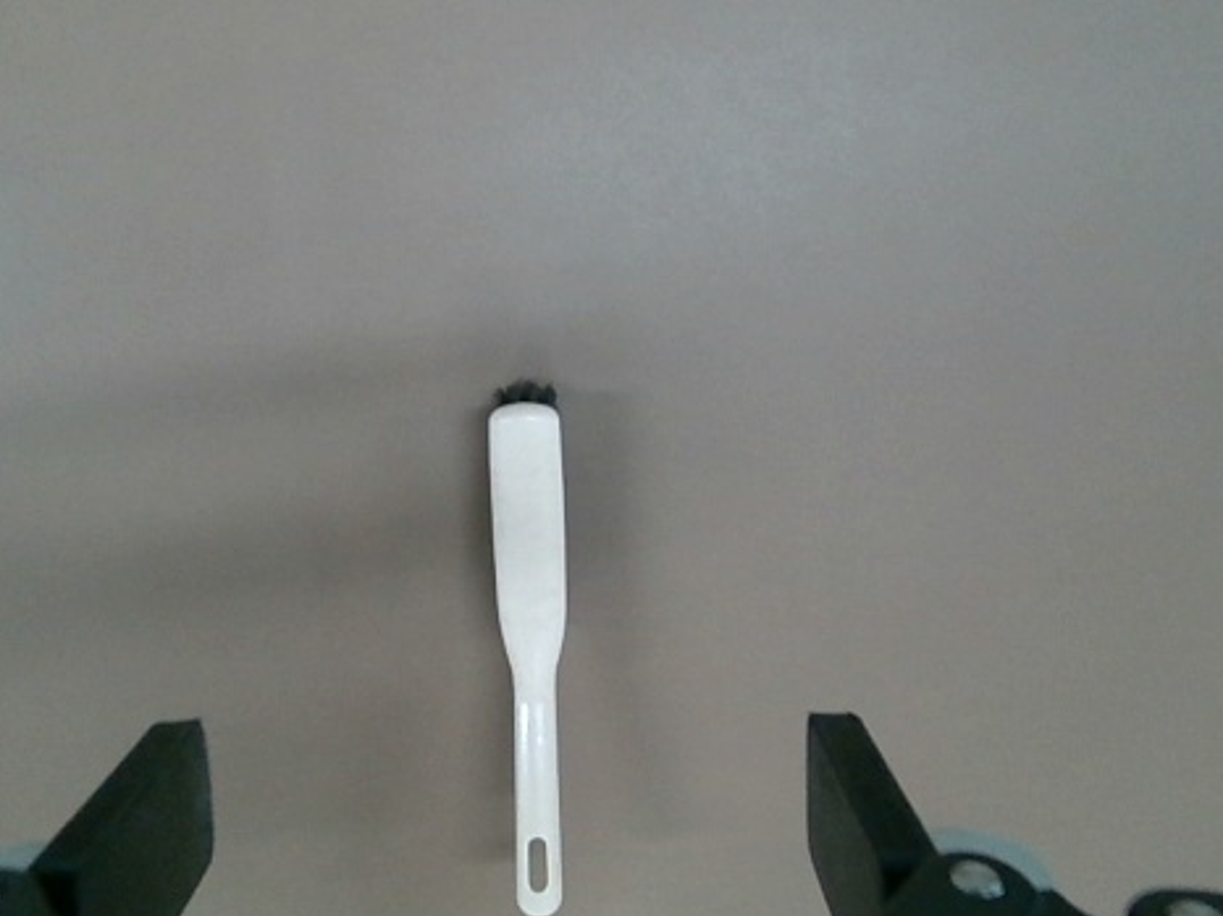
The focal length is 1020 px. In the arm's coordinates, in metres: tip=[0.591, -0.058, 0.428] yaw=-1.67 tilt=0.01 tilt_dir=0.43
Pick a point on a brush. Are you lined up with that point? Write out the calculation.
Brush: at (526, 439)
Going straight down, the gripper lands at: (553, 385)
Gap right in the image ≈ -0.014 m
Gap up in the image ≈ -0.022 m
Image right, in the arm's axes = (cos(yaw), sin(yaw)) = (cos(-1.67), sin(-1.67)) = (-0.099, -0.995)
Image up, in the arm's axes = (-sin(yaw), cos(yaw)) = (0.995, -0.099)
Move = gap right × image right + gap up × image up = -0.014 × (-0.099, -0.995) + (-0.022) × (0.995, -0.099) = (-0.021, 0.016) m
Goal = tip + move = (0.591, -0.058) + (-0.021, 0.016) = (0.570, -0.042) m
Length of the move = √((-0.021)² + 0.016²) = 0.026 m
Lined up (within 0.02 m)? 0.026 ≥ 0.02, so no
